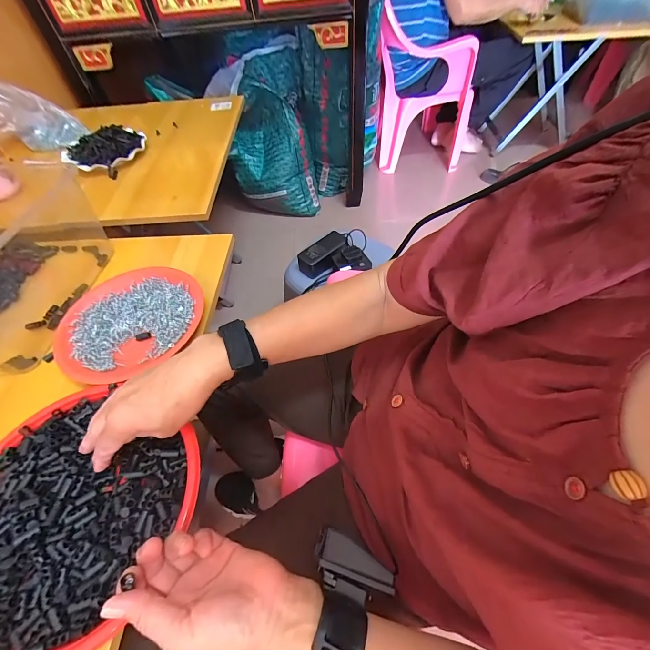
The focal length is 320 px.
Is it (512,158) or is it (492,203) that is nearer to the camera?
(492,203)

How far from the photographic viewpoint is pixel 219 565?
0.265 meters

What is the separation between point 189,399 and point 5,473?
0.226 m

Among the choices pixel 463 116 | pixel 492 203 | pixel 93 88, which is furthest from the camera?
pixel 463 116

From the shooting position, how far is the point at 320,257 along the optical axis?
2.440 feet

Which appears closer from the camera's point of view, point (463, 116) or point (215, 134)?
point (215, 134)

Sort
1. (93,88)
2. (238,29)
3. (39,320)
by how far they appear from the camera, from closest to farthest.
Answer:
(39,320) < (238,29) < (93,88)

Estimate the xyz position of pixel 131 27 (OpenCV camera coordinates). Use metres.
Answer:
(-0.569, -0.873, 0.930)

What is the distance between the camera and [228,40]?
104.6 cm

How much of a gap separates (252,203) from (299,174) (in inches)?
9.38

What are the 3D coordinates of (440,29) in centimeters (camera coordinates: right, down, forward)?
(43.7, -111.8, 119.7)

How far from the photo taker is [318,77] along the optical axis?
3.850ft

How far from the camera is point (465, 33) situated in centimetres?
116.0

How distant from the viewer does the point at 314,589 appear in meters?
0.246

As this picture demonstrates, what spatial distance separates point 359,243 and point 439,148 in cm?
121.5

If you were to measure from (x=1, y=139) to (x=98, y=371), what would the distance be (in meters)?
0.807

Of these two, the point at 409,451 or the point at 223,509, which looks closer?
the point at 409,451

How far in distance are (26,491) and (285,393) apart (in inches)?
11.69

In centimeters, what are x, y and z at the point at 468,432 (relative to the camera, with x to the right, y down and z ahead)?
(11.3, 8.5, 25.0)

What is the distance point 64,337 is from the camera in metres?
0.427

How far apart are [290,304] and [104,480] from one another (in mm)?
262

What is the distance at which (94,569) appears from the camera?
0.276 m

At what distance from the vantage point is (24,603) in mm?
267
